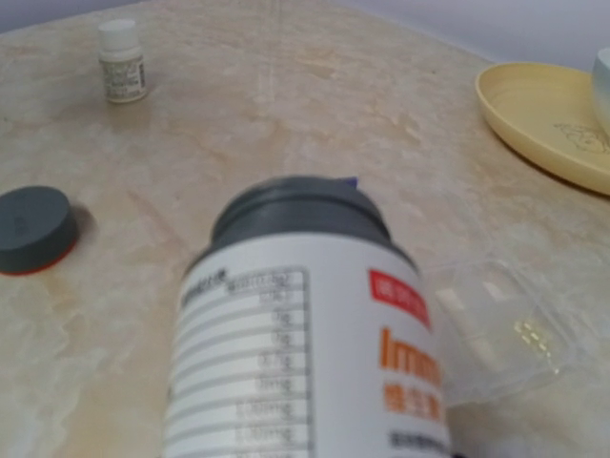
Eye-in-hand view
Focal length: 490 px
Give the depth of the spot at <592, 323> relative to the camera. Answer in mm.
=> Roughly 211 millimeters
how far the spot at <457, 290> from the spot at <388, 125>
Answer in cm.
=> Roughly 16.5 centimeters
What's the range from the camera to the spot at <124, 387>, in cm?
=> Roughly 17.6 centimeters
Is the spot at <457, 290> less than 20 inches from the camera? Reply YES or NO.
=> YES
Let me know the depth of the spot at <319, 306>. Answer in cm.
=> Roughly 7.3 centimeters
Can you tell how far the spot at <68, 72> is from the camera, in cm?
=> Roughly 40.8 centimeters
